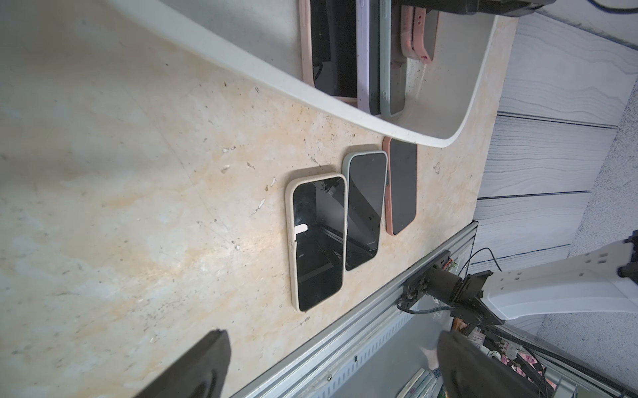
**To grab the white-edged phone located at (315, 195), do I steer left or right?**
Left

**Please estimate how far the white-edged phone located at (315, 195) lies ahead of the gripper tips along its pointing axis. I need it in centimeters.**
14.9 cm

